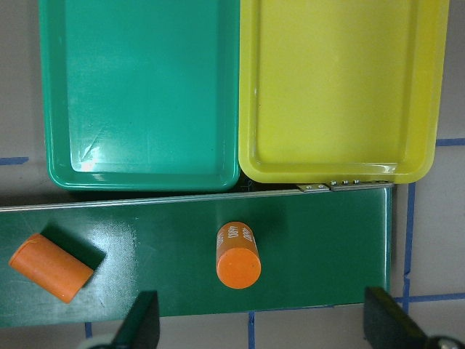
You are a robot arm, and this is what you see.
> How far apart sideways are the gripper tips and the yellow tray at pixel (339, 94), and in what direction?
right: 0.132 metres
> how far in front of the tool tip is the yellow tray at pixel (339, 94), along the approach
approx. 0.322 metres
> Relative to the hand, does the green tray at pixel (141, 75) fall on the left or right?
left
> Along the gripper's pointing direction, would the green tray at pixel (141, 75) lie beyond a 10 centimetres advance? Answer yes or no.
yes
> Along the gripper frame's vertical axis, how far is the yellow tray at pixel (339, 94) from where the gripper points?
up: 0.134 metres
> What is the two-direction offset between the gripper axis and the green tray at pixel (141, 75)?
left: 0.136 metres / up: 0.156 metres
